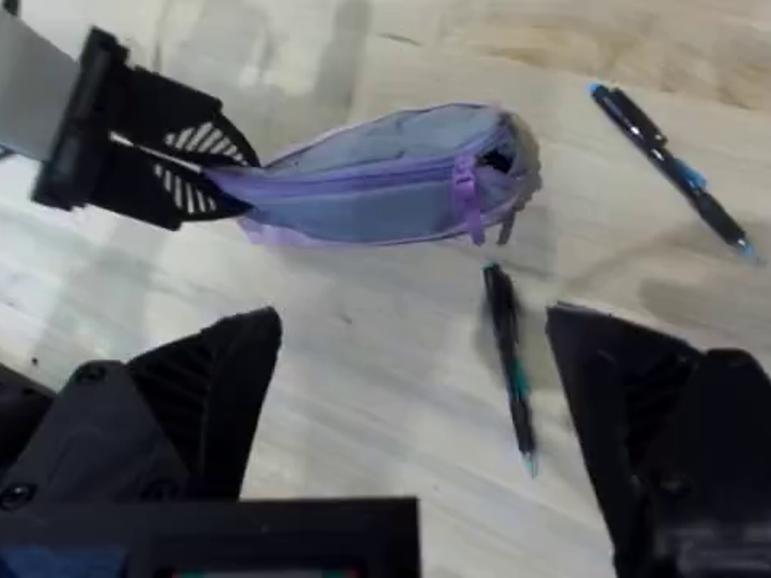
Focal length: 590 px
Let's figure out how wide the bag is.
=> 8 cm.
How long is the bag, measured along its longest visible side?
=> 21 cm.
How far does the black pen at [612, 98] lie from the point of view of this shot?
=> 37 cm.
distance from camera to the bag?
=> 33 cm.
